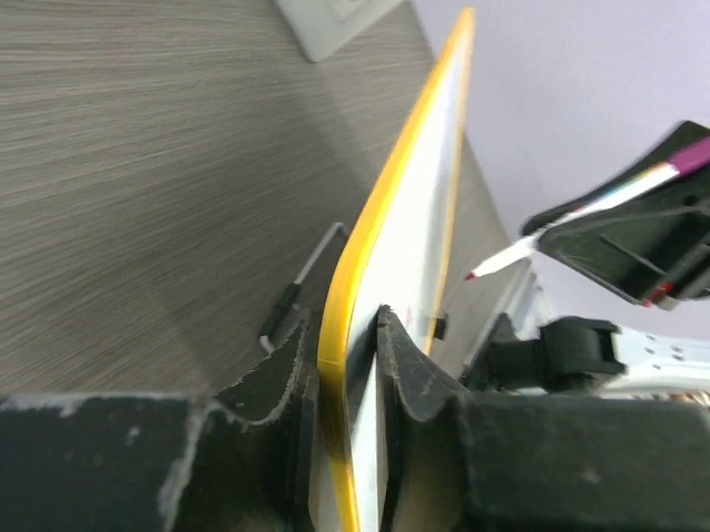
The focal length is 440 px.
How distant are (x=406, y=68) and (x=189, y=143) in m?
0.41

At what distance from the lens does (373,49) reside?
546 millimetres

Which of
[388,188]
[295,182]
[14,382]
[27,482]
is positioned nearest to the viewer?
[27,482]

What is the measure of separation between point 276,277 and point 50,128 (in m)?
0.17

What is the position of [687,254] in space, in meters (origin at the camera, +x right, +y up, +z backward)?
(0.191, 0.008, -0.248)

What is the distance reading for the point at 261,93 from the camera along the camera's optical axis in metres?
0.37

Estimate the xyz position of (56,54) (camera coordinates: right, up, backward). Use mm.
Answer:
(-173, 123, -248)

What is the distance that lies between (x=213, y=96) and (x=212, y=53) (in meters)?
0.04

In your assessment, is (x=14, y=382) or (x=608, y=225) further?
(x=608, y=225)

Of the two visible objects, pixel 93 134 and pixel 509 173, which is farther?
pixel 509 173

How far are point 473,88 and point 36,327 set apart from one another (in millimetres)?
706

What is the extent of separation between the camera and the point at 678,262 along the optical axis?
0.25 metres

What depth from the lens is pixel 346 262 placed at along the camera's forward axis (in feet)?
0.41

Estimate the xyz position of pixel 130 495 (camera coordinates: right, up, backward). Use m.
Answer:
(-0.016, -0.016, -0.031)

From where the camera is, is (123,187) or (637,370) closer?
(123,187)

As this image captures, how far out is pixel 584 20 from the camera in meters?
0.62

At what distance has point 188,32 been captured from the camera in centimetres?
32.5

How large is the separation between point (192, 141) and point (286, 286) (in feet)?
0.42

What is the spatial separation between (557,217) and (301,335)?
19.6 centimetres

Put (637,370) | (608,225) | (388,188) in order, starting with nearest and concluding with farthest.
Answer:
(388,188) → (608,225) → (637,370)

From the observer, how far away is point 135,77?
0.28 meters

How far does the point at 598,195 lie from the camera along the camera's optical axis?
25.0 cm

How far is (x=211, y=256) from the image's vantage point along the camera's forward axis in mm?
299
